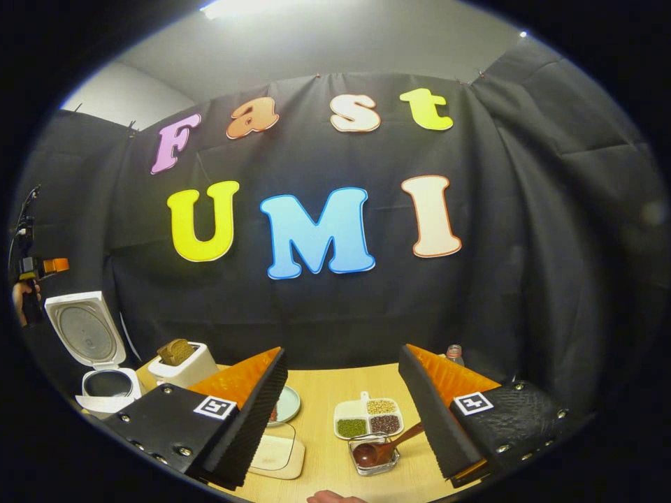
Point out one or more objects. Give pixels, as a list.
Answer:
- grey ceiling (324, 42)
- wooden spoon (380, 450)
- light wooden table (328, 461)
- lit lamp (233, 7)

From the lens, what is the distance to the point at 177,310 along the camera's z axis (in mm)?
700

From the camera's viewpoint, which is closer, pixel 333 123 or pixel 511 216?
pixel 511 216

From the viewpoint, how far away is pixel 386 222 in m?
0.703

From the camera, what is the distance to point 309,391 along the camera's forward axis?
1.727ft

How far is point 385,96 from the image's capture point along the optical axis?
0.725 m

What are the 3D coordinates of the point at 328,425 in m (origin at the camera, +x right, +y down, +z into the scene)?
(-0.019, 0.465, 0.376)

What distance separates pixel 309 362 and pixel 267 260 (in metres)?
0.433

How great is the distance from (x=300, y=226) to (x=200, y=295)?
473 mm

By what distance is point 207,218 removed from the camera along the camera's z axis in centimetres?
70.9

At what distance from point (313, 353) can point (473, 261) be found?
0.671 meters

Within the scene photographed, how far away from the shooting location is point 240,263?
0.711 meters

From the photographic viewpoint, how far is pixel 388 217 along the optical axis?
0.703 metres

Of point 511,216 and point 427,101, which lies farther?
point 427,101

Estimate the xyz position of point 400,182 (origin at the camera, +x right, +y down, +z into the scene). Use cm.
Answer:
(22.1, -26.7, 70.6)

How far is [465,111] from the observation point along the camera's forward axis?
681mm

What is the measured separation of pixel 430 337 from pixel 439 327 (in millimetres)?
49
